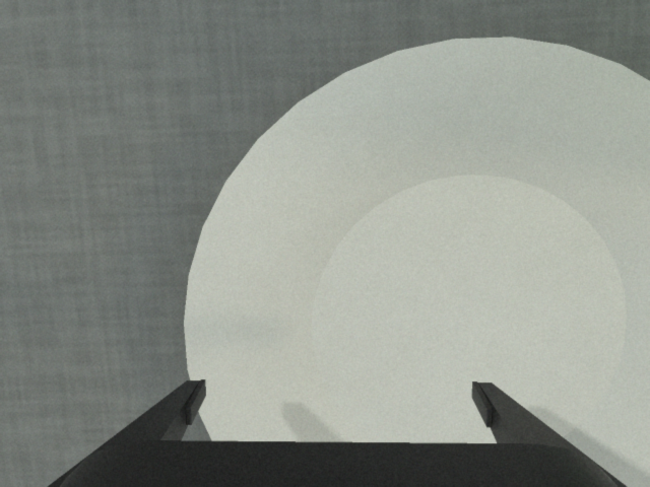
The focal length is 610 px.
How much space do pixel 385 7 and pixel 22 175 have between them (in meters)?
0.118

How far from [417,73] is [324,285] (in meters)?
0.067

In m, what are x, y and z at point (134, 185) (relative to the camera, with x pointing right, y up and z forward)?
(-0.057, 0.018, 0.184)

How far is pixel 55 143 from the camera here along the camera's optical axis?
7.15 inches

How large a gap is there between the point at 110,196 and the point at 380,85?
0.087 meters

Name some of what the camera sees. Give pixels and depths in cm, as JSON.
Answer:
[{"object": "plate", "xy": [437, 257], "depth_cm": 18.1}]

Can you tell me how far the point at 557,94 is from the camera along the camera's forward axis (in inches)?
6.35

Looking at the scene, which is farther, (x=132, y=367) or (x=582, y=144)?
(x=132, y=367)

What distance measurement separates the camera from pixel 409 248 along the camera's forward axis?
180 mm

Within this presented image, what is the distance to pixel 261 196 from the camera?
17.0cm

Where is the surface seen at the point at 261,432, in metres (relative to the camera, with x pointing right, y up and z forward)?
(-0.019, -0.058, 0.186)

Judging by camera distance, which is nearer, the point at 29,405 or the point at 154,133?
the point at 154,133

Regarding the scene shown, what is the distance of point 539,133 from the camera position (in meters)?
0.166

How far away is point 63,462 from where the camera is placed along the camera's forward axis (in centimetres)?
20.5

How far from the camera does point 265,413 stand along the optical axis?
186 millimetres

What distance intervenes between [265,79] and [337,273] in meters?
0.060

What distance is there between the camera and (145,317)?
0.193 meters

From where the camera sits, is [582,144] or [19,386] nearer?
[582,144]
